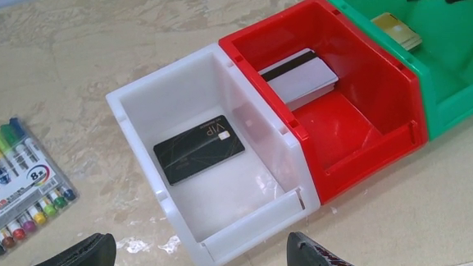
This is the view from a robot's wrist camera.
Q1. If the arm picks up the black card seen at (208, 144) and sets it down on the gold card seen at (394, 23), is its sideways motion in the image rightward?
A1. yes

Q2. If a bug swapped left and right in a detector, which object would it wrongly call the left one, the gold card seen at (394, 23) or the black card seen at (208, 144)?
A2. the gold card

